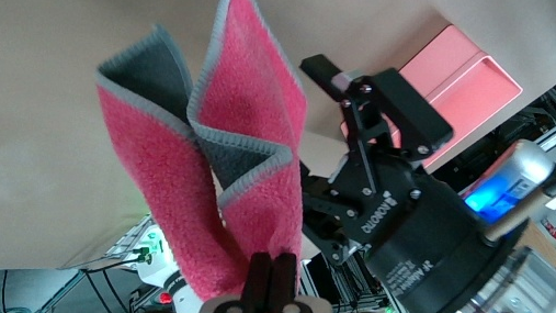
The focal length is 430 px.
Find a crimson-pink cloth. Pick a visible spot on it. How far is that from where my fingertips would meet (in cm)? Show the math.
Where the fingertips would meet: pixel (272, 277), depth ≈ 16.4 cm
Crimson-pink cloth: pixel (241, 105), depth ≈ 17.8 cm
Forward = object depth − fingertip depth = 17.8 − 16.4 = 1.4 cm
Right of the fingertips ≈ -1.4 cm
Down from the fingertips ≈ -6.7 cm
Straight-line distance = √(forward² + right² + down²) = √(1.4² + (-1.4)² + (-6.7)²) = 7.0 cm
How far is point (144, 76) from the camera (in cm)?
17.5
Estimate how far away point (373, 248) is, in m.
0.290
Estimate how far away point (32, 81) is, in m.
0.530
